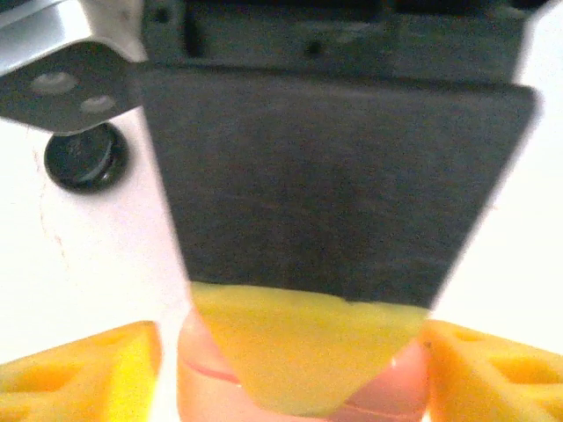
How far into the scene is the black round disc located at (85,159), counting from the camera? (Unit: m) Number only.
0.204
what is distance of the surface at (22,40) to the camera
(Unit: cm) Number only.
7.7
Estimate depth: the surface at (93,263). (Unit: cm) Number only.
20.3
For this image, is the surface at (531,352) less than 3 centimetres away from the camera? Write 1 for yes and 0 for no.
0
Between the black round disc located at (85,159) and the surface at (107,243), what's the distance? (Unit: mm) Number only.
51
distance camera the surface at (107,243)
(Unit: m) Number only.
0.206
